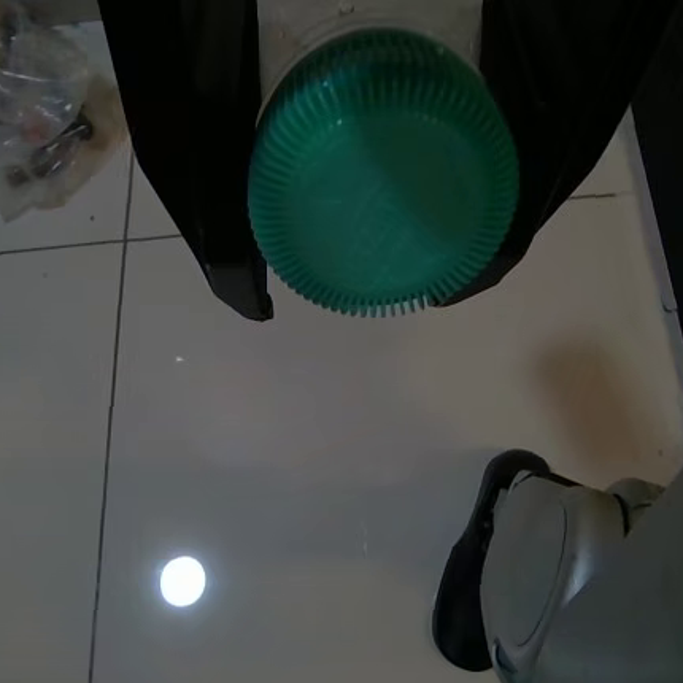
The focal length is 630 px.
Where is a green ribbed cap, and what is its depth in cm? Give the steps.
Pixel: (385, 165)
Endpoints: (250, 171), (518, 171)
Apparent span = 518 - 250 = 268 px
Physical span ≈ 3.0 cm
Distance from the camera = focal length × physical span / apparent span = 630 × 3.0 / 268 = 7.1 cm
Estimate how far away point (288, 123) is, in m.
0.065
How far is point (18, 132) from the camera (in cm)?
59.8
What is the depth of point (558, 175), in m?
0.074
